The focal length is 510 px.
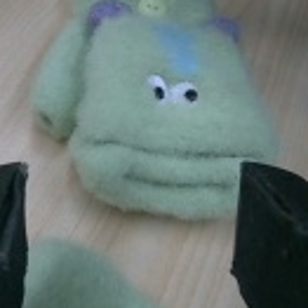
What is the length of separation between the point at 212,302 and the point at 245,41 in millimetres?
119

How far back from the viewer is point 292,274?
8.2cm

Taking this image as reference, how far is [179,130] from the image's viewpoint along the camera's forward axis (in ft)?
0.54

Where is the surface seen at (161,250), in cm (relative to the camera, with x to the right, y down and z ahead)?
(0.2, 3.2, 16.9)

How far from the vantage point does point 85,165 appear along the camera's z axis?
162mm

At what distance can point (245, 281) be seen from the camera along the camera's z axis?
0.10 meters

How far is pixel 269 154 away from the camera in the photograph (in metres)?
0.18

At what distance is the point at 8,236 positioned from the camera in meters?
0.08

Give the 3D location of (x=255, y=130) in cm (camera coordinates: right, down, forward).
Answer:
(3.3, -0.8, 17.6)

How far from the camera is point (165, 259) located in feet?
0.55

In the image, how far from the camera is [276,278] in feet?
0.29

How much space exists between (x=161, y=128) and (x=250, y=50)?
0.08 metres

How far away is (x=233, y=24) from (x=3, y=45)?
90mm

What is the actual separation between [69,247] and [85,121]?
0.04 metres

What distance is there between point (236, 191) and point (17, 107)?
83 mm

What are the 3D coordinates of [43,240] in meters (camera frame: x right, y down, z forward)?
(-0.035, 0.028, 0.158)

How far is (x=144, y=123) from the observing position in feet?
0.54

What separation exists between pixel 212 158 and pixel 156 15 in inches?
2.51
